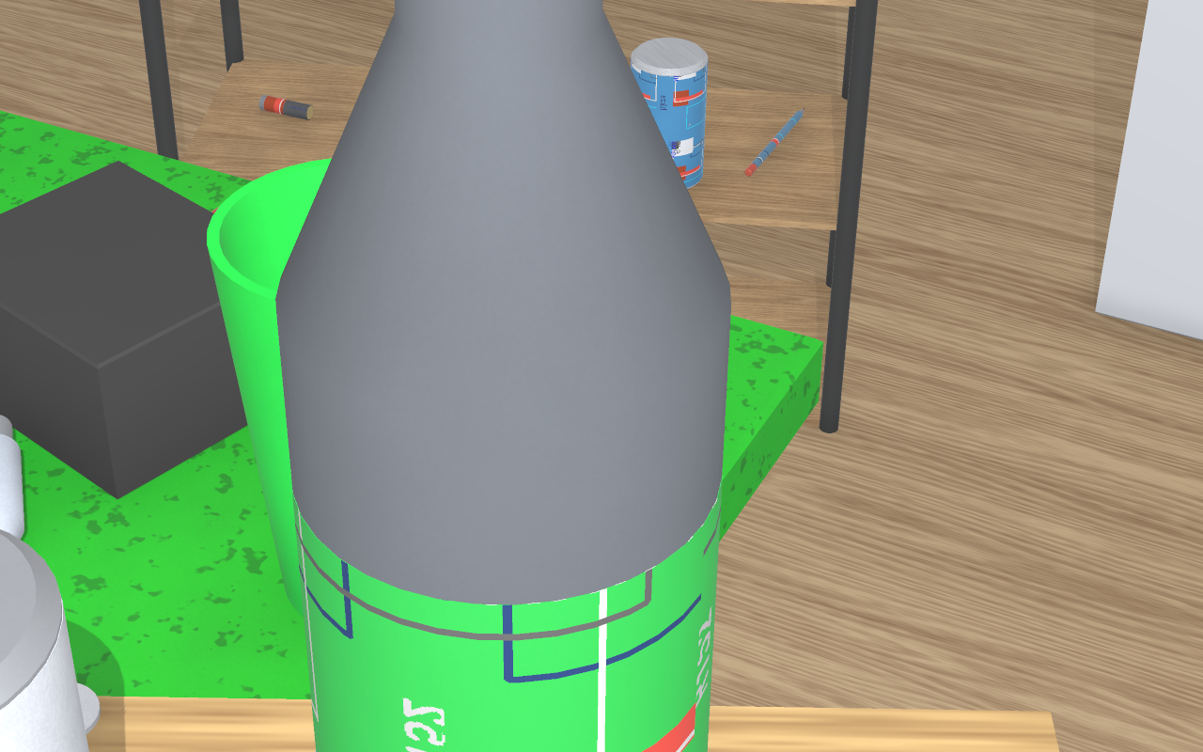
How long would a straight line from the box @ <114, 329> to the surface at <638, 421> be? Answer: 0.30 metres
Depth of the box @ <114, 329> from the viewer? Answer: 0.60 metres
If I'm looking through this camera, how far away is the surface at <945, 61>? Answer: 2.59 metres
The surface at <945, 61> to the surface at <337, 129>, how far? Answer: 0.89 metres
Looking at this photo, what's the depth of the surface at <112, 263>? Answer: 0.63 metres
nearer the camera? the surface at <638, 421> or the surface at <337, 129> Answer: the surface at <638, 421>
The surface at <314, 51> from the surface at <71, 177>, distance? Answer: 1.87 metres
